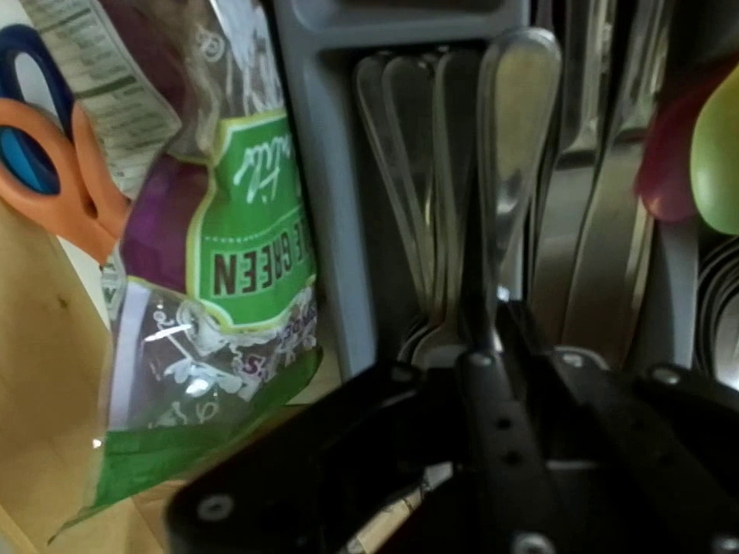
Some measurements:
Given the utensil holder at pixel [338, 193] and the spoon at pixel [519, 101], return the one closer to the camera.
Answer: The spoon.
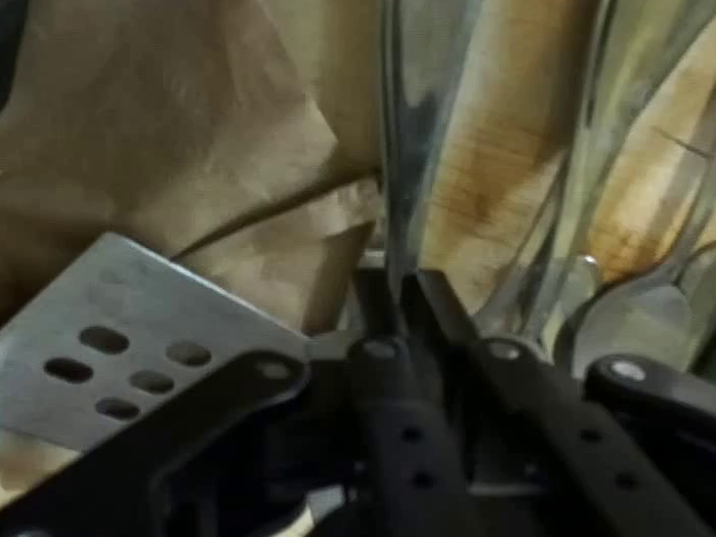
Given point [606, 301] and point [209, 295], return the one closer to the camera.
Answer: Point [209, 295].
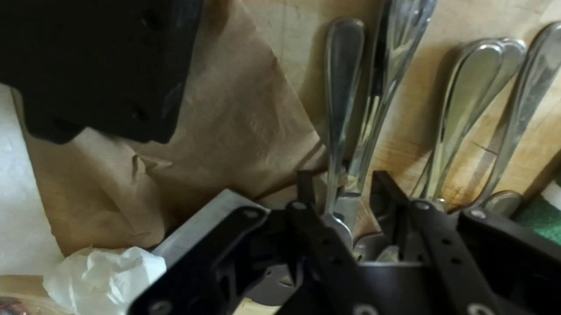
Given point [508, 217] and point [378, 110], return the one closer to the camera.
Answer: Point [378, 110].
